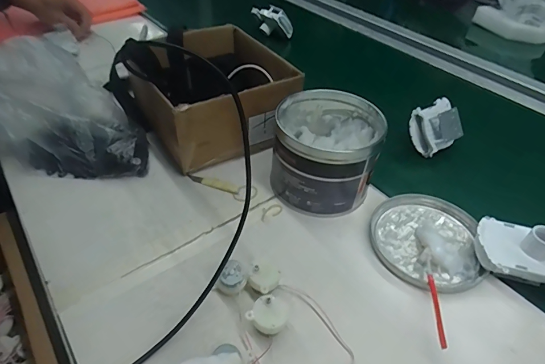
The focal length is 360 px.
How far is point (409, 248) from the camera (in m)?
0.42
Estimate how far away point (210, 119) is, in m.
0.50
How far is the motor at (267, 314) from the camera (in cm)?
33.3
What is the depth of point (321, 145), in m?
0.42
